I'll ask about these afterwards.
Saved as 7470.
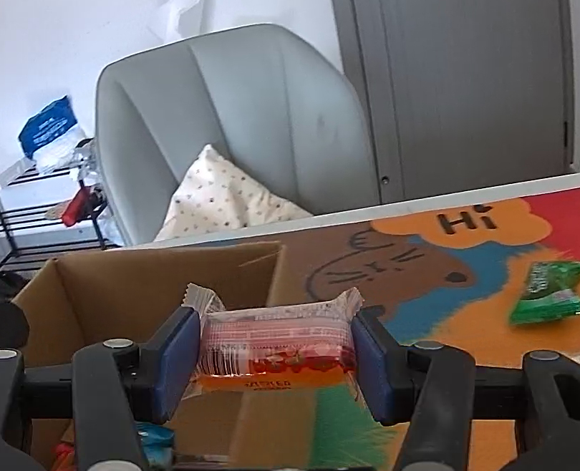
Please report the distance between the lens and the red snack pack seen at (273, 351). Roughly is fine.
About 0.13 m from the camera.
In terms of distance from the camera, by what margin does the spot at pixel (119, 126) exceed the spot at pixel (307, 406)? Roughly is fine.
0.52 m.
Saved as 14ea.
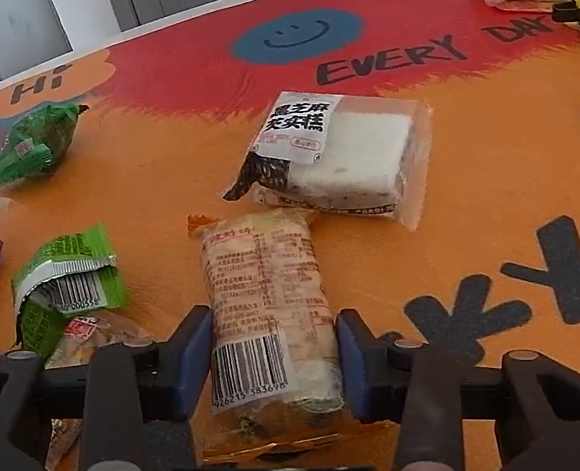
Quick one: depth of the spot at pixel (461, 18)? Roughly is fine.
0.33 m.
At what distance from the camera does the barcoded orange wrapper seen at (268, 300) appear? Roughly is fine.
0.14 m or so.
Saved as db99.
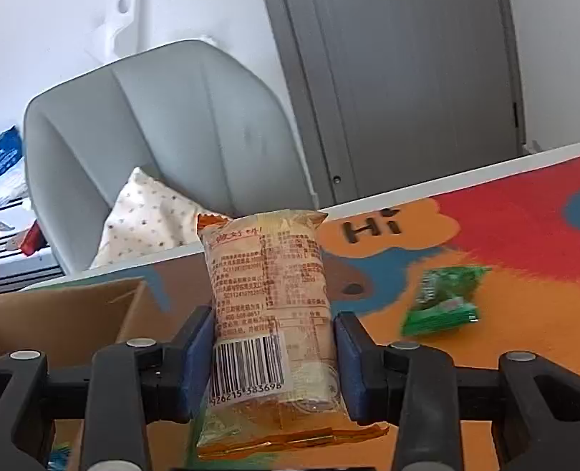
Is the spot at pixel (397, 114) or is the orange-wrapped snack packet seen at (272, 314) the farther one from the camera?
The spot at pixel (397, 114), I'd say.
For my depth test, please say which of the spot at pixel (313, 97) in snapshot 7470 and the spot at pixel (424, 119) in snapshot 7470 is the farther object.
It's the spot at pixel (424, 119) in snapshot 7470.
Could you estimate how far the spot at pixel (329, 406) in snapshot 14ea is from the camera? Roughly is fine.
It's 0.12 m away.
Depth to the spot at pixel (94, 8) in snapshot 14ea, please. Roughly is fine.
1.64 m, roughly.
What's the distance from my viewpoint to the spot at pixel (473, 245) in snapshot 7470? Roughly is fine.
Its depth is about 0.43 m.
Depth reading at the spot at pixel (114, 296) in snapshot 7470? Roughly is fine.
I'd say 0.32 m.
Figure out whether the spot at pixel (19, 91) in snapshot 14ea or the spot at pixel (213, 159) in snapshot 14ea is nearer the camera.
The spot at pixel (213, 159) in snapshot 14ea.
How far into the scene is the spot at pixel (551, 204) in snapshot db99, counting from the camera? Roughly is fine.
The camera is 0.43 m from the spot at pixel (551, 204) in snapshot db99.
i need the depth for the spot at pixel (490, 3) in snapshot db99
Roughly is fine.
That's 1.70 m.
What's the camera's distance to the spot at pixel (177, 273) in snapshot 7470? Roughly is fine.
I'd say 0.30 m.
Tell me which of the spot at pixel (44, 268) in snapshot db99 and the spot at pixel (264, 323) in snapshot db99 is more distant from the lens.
I'd go with the spot at pixel (44, 268) in snapshot db99.
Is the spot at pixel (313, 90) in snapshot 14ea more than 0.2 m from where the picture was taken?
Yep.
